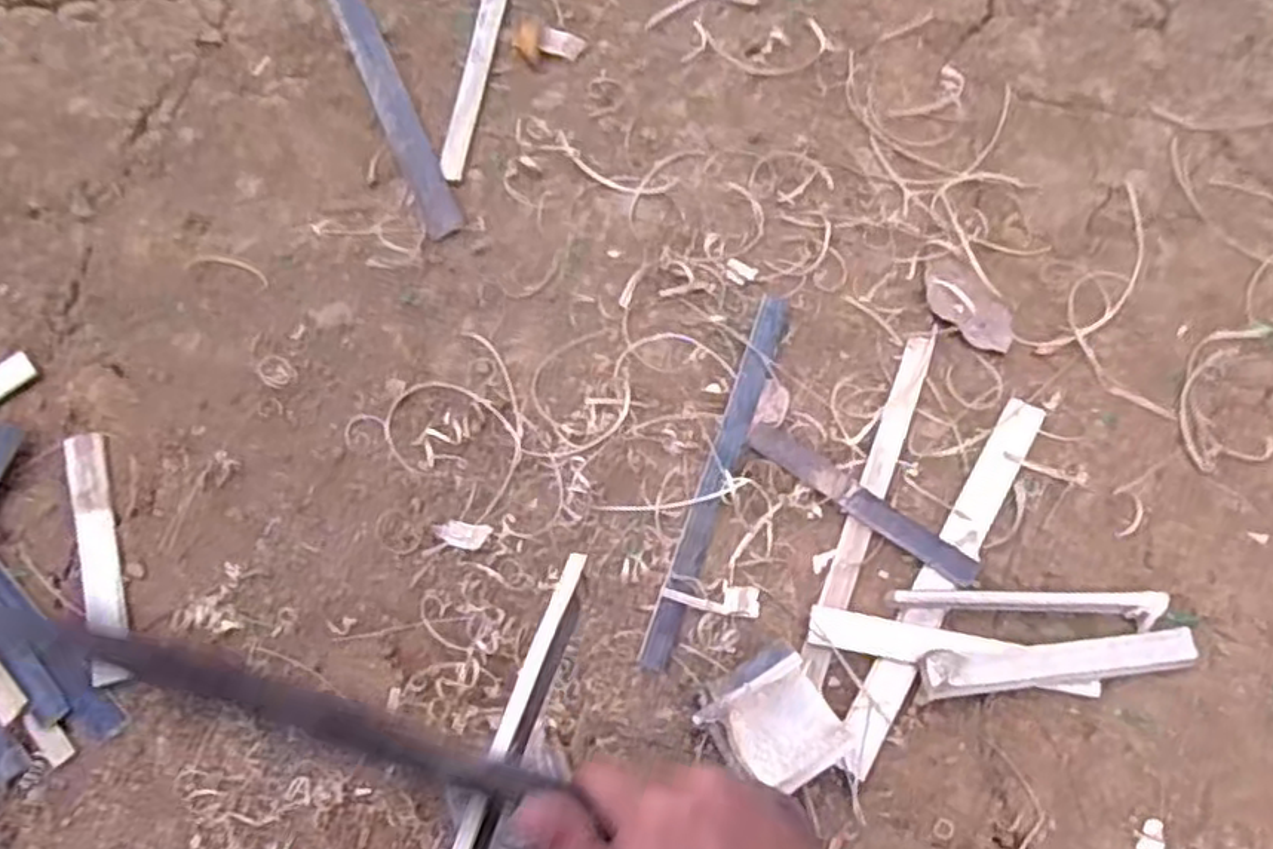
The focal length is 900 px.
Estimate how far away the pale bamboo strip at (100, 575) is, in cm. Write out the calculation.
Edge pixels: (82, 434), (114, 683)
Actual span ≈ 19.8 cm
Span in pixels = √((114 − 82)² + (683 − 434)²) = 251 px
Depth = focal length × actual span / span in pixels = 900 × 19.8 / 251 = 71.0 cm
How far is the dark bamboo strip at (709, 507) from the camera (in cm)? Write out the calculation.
Edge pixels: (780, 300), (651, 672)
Actual span ≈ 32.4 cm
Span in pixels = √((780 − 651)² + (672 − 300)²) = 394 px
Depth = focal length × actual span / span in pixels = 900 × 32.4 / 394 = 74.0 cm
